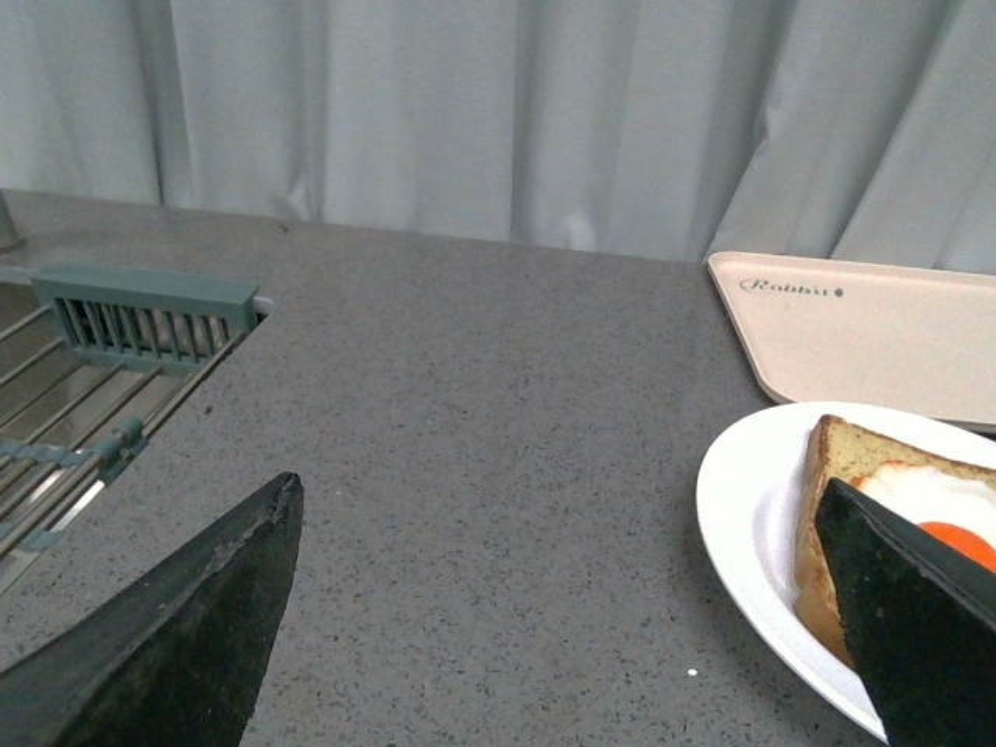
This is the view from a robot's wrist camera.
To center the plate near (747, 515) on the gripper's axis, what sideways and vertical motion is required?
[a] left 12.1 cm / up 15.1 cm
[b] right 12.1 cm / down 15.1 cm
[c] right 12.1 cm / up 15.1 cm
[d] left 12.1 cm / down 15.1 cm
b
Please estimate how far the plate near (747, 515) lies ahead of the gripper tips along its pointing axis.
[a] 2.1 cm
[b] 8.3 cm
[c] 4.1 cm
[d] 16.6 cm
d
